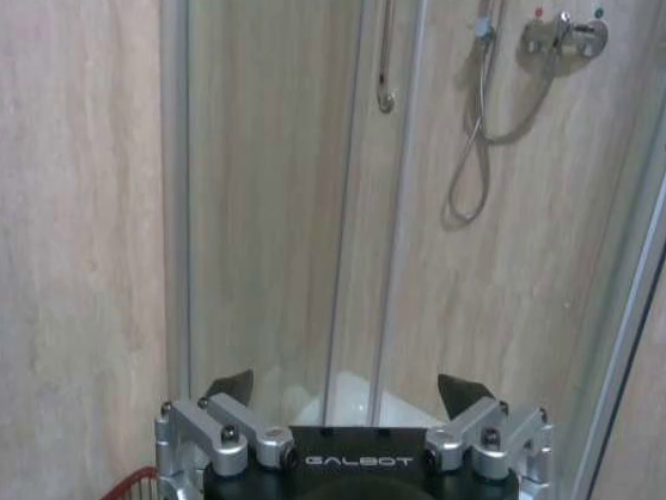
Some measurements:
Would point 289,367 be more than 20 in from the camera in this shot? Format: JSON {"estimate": true}
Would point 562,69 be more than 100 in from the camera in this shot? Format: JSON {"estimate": false}
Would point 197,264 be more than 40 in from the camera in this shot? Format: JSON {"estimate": false}
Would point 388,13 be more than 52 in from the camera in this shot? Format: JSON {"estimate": false}
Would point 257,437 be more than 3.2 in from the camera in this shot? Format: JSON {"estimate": true}
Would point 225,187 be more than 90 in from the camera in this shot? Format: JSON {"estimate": false}
